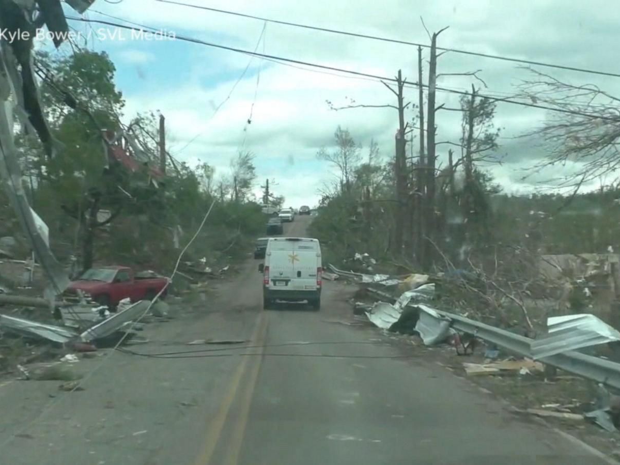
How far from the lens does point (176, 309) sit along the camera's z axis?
2941 centimetres

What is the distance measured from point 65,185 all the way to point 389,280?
1215cm

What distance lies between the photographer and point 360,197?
68.2m

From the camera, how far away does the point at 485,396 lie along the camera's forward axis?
11480 millimetres

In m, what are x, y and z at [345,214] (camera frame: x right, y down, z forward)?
(2.70, -1.40, 64.46)

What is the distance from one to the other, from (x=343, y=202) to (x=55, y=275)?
180 ft

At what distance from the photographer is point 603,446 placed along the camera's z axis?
27.3 ft

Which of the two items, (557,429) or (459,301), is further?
(459,301)

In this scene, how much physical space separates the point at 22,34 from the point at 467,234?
23943 mm

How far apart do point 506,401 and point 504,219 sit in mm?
22185

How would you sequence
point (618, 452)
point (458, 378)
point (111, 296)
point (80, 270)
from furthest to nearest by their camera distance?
point (80, 270) → point (111, 296) → point (458, 378) → point (618, 452)

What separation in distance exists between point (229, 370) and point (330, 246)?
49.5 meters

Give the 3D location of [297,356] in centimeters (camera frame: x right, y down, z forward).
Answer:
(-23, 233, 1594)

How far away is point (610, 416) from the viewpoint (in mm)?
9341

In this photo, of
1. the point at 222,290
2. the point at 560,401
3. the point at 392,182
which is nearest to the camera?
the point at 560,401

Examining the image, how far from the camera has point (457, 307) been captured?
827 inches

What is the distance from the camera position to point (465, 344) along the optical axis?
1709 centimetres

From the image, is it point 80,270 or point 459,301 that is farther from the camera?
point 80,270

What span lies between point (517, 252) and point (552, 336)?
26.7ft

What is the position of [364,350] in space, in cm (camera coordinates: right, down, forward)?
(112, 242, 1732)

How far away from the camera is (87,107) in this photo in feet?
83.0

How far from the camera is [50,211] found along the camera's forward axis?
3286cm

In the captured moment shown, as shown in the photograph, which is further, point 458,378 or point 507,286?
point 507,286
